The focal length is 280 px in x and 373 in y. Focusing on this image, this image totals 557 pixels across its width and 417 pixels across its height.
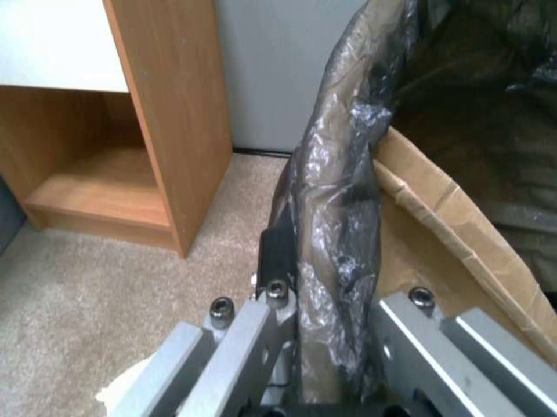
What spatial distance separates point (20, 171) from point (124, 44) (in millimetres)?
386

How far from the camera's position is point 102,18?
320mm

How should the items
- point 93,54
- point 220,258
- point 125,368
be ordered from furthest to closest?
point 220,258, point 125,368, point 93,54

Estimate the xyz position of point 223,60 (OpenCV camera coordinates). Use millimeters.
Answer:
(-115, -235, 590)

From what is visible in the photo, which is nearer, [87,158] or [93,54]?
[93,54]

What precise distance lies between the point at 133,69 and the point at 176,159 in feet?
0.481

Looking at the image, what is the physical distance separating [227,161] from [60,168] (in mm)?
351

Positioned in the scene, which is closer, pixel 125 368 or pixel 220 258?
pixel 125 368

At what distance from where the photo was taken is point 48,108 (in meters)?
0.567

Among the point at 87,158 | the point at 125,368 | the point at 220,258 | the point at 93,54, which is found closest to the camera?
the point at 93,54

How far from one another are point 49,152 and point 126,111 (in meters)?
0.172

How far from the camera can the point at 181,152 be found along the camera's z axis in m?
0.495

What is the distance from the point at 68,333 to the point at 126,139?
343 millimetres

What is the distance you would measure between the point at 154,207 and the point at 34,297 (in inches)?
9.25

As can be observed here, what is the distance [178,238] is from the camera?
1.663ft

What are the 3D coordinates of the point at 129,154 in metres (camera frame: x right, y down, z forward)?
(-0.327, -0.092, 0.621)

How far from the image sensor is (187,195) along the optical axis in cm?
52.8

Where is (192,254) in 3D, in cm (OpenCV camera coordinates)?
(-16.1, 6.1, 53.4)

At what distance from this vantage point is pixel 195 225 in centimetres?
55.8

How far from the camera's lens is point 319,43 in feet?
1.743

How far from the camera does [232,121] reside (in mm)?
654

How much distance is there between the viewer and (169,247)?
53.9 centimetres

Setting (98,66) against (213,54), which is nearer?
(98,66)
